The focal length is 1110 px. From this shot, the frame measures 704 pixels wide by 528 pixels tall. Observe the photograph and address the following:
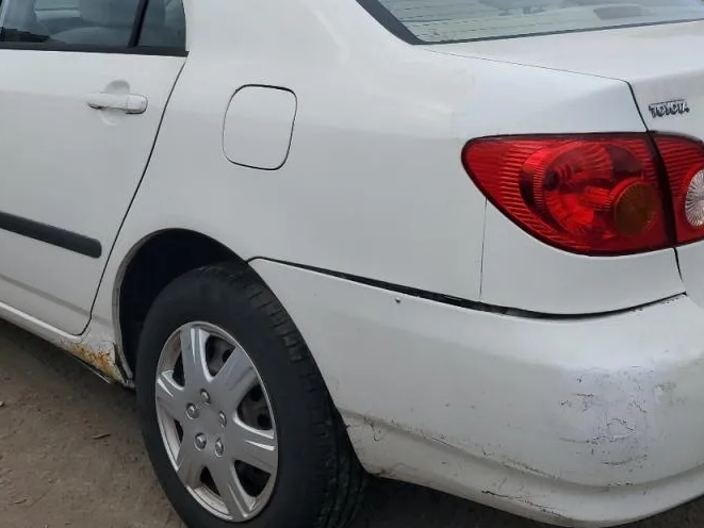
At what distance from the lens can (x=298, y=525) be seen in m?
2.43

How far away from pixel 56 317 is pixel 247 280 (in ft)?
2.84

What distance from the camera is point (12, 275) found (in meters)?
3.14

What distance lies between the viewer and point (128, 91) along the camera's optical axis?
2.64m

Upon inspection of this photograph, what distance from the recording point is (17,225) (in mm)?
3021

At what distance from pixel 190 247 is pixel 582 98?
3.58 feet

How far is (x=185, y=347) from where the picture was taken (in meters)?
2.58

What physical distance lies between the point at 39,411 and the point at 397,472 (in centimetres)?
162

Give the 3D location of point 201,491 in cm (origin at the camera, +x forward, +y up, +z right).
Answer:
(270, -54, -36)

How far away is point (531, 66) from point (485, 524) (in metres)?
1.29

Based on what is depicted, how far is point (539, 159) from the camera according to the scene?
192 centimetres

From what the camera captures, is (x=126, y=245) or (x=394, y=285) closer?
(x=394, y=285)

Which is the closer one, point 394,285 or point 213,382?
point 394,285

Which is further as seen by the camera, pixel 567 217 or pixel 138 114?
pixel 138 114

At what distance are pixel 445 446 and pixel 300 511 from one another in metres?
0.46

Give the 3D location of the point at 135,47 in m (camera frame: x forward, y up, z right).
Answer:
(2.72, 0.54, -0.54)

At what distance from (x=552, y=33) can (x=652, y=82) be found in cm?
51

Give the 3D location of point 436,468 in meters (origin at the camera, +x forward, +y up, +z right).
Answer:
(2.16, -0.39, 0.16)

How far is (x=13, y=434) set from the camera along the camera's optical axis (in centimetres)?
331

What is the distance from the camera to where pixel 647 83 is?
198cm

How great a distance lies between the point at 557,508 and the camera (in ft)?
6.71
